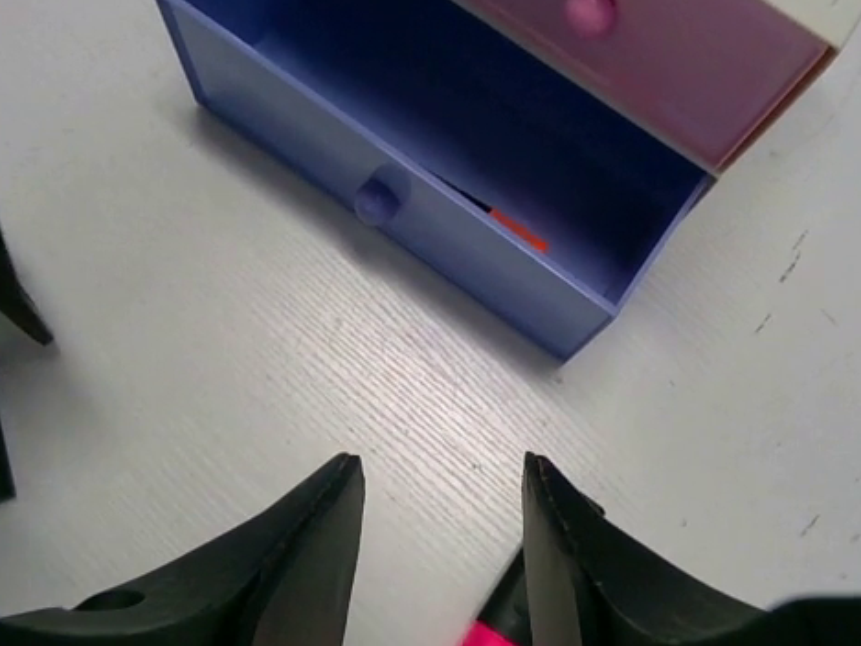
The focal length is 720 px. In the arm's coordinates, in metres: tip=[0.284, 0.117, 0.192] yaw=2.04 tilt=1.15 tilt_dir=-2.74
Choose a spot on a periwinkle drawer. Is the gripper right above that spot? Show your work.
Periwinkle drawer: pixel (424, 120)
Spot straight below the gripper: (401, 530)
Offset right in the picture ≈ 0.004 m
Offset up in the picture ≈ 0.207 m
Picture right, in the arm's axes = (cos(yaw), sin(yaw)) = (cos(2.04), sin(2.04)) = (-0.452, 0.892)
Picture up, in the arm's axes = (-sin(yaw), cos(yaw)) = (-0.892, -0.452)
Move = offset right × picture right + offset up × picture up = 0.004 × (-0.452, 0.892) + 0.207 × (-0.892, -0.452) = (-0.186, -0.090) m
New position = tip + move = (0.284, 0.117) + (-0.186, -0.090) = (0.098, 0.027) m
Distance to move = √((-0.186)² + (-0.090)²) = 0.207 m
Lined up (within 0.02 m)? 0.207 ≥ 0.02, so no
